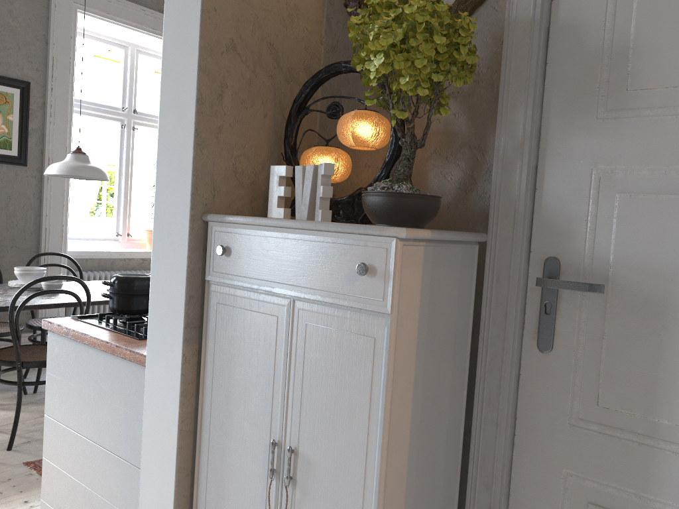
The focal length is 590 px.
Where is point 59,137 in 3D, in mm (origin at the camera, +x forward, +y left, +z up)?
(4488, 2335, 894)

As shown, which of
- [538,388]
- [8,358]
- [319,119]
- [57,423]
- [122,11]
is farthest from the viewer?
[122,11]

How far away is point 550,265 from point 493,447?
47 cm

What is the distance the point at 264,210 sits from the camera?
1.75 meters

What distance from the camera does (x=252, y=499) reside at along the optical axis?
1463mm

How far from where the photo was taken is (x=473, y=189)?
5.08ft

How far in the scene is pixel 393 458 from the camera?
1238mm

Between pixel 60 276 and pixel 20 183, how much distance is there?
1731 mm

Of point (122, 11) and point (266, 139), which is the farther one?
point (122, 11)

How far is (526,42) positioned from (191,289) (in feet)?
3.46

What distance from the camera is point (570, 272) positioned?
1365mm

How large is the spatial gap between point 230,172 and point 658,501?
4.31 ft

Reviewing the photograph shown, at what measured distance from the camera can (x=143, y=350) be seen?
71.9 inches

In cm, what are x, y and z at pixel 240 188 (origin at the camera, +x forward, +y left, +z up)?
(167, 35, 19)

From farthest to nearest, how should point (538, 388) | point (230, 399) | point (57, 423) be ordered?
1. point (57, 423)
2. point (230, 399)
3. point (538, 388)

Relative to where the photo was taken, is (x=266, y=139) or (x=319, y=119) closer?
(x=266, y=139)

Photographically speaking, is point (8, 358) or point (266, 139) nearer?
point (266, 139)

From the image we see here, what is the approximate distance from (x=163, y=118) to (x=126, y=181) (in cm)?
408

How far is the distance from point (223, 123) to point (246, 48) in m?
0.23

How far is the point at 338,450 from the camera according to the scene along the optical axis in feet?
4.23

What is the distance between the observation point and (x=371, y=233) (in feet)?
4.00

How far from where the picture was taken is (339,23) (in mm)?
1837

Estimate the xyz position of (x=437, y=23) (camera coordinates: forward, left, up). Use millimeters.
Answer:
(1260, -157, 496)
